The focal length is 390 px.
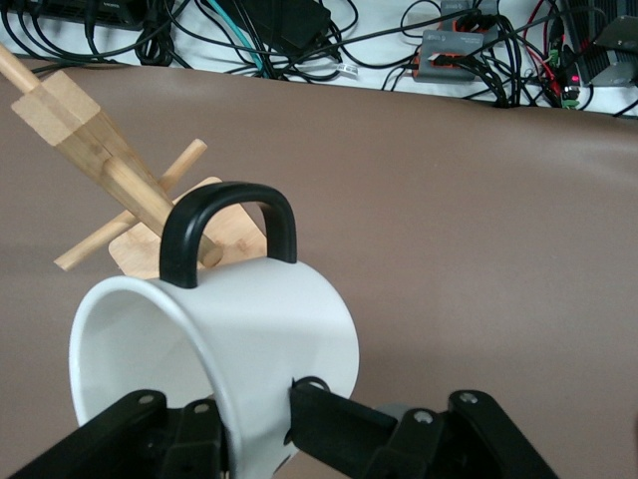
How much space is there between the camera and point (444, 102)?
1.910 ft

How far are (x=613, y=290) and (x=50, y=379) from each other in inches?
29.21

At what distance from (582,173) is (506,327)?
10.89 inches

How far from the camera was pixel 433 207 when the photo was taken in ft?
1.781

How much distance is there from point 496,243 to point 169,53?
1.740 ft

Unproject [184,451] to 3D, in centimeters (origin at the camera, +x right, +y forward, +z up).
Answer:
(-3.3, 9.1, -4.9)

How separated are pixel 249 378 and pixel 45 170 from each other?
0.509 metres

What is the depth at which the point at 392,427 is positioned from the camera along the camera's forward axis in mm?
106

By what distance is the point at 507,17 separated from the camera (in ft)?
2.113

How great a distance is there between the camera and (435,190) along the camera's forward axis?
0.549 meters

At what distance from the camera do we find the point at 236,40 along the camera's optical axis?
561mm

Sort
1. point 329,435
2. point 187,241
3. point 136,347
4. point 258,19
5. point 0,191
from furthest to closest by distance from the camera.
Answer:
point 258,19 → point 0,191 → point 136,347 → point 187,241 → point 329,435

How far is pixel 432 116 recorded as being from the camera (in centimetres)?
57.4

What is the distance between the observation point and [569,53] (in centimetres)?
62.2

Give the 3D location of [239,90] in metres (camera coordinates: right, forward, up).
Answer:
(-0.116, 0.541, 0.216)

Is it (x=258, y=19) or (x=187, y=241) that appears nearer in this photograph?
(x=187, y=241)

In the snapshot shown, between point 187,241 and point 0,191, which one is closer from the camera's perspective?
point 187,241

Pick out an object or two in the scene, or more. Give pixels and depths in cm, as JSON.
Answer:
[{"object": "rack", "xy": [111, 171], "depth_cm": 18.1}, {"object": "cup", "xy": [228, 369], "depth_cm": 11.3}, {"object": "black loop handle", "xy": [226, 227], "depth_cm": 49.0}]
